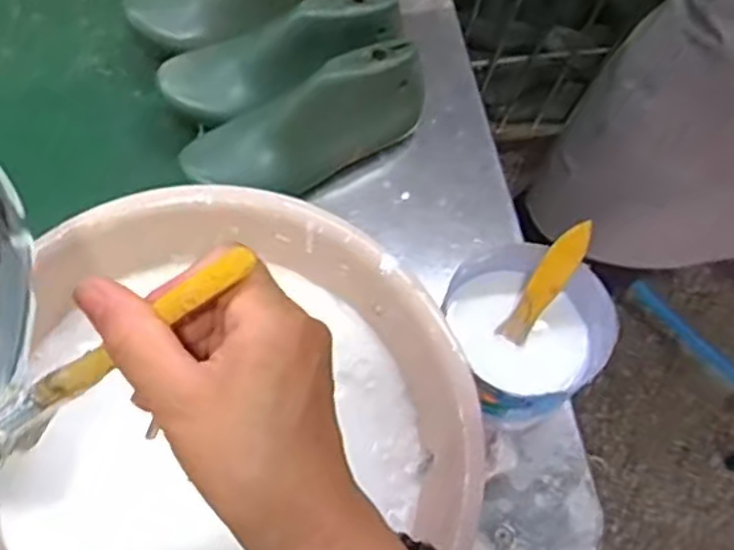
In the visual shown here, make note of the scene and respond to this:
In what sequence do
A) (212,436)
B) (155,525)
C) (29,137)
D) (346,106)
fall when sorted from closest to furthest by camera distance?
(212,436) → (155,525) → (346,106) → (29,137)

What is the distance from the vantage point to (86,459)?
1.479ft

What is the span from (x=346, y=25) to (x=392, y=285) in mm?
259

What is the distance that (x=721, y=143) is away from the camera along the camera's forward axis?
79.4cm

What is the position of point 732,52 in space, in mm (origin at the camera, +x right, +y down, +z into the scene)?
(316, -194, 732)

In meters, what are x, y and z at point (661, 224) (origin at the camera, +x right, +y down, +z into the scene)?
(0.328, -0.055, 0.920)

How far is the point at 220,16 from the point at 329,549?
50.9 cm

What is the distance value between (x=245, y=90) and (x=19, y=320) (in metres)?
0.35

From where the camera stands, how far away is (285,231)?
48.9cm

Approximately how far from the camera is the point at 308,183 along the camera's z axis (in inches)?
24.69

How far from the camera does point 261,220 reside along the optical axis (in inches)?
19.19

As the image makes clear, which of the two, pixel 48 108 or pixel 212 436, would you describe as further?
pixel 48 108

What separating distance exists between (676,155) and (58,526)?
0.69 metres

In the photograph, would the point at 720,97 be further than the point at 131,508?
Yes

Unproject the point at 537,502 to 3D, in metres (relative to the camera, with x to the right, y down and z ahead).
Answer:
(0.116, 0.158, 0.541)

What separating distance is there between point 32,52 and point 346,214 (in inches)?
13.49

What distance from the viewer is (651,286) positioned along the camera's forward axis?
1.50 metres

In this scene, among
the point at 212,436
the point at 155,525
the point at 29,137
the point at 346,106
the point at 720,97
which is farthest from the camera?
the point at 720,97

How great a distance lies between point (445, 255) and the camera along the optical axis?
0.62 meters

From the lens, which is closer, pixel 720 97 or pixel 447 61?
pixel 447 61

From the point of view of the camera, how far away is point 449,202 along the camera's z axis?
64.6 cm

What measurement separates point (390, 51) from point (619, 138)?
0.36 meters

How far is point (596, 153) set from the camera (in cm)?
90.6
